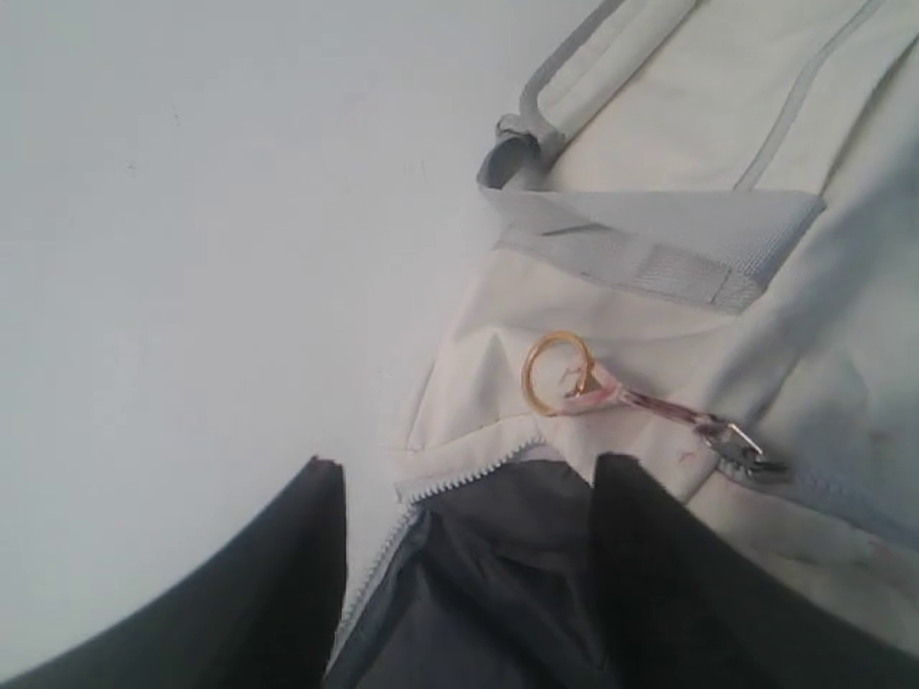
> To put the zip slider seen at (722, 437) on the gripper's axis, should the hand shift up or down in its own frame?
down
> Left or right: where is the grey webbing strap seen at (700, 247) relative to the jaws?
right
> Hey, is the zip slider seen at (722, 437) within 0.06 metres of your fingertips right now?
no
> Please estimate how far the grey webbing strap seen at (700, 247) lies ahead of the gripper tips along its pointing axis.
0.150 metres
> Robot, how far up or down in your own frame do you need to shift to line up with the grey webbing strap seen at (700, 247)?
0.003 metres up
